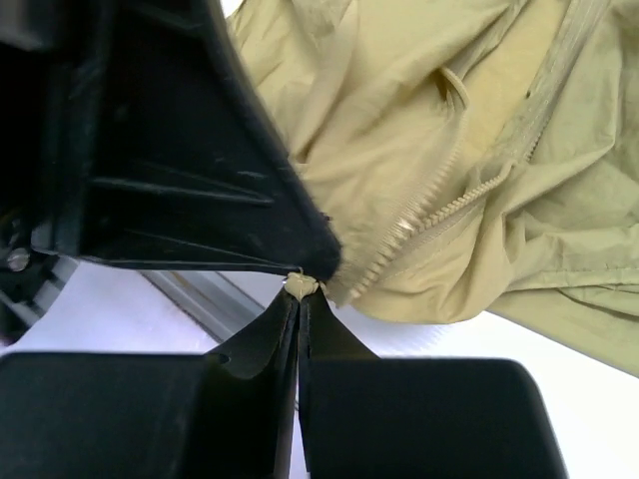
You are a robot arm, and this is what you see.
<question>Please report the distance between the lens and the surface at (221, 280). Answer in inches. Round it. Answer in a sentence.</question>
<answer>The surface at (221, 280) appears at a camera distance of 11 inches.</answer>
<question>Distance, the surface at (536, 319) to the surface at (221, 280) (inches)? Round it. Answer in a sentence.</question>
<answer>Measured point to point, the surface at (536, 319) and the surface at (221, 280) are 8 inches apart.</answer>
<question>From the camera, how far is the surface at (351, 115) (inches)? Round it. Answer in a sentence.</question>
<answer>From the viewpoint of this photo, the surface at (351, 115) is 9 inches away.</answer>
